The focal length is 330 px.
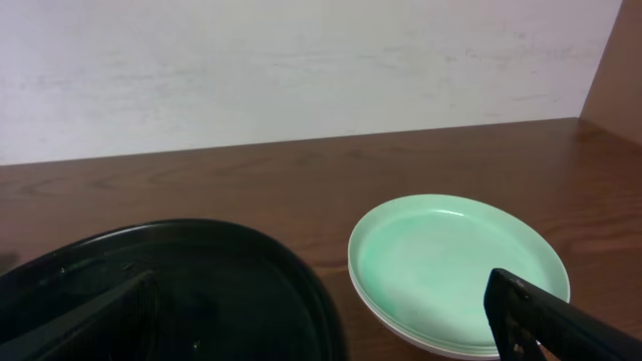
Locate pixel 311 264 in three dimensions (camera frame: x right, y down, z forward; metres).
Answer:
(-0.007, 0.087, 0.334)

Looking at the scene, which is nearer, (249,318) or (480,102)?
(249,318)

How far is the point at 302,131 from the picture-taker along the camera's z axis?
23.61 inches

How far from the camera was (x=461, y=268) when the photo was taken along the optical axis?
0.307m

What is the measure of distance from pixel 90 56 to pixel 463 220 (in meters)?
0.597

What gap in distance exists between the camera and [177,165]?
0.538m

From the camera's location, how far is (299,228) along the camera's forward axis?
1.269 ft

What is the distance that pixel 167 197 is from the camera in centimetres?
45.6

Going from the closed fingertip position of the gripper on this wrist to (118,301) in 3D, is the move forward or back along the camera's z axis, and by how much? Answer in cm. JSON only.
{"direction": "back", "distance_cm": 1.8}

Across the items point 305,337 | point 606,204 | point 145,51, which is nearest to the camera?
point 305,337

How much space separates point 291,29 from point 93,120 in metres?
0.381

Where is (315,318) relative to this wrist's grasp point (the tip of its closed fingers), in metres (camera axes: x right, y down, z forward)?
(-0.002, 0.078, 0.169)

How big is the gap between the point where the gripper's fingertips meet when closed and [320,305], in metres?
0.184

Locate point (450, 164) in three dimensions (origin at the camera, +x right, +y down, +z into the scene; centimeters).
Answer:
(20.2, -2.2, 49.5)

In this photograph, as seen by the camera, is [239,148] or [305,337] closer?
[305,337]

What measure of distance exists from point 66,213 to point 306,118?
0.384m

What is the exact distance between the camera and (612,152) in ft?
1.628

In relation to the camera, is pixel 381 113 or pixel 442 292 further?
pixel 381 113

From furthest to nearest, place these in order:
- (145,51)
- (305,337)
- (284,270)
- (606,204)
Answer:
(145,51) → (606,204) → (284,270) → (305,337)

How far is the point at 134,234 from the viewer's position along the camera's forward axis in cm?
36.8

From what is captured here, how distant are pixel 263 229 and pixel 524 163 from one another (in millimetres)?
395

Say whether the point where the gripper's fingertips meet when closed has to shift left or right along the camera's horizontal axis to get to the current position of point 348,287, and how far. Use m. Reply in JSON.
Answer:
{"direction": "right", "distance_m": 0.029}

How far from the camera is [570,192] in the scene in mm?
415

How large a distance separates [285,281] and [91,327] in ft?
0.817

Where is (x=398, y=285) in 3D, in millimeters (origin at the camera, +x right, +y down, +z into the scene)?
(73, 97, 296)

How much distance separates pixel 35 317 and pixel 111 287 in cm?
6.0

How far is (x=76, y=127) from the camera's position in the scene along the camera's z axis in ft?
1.877
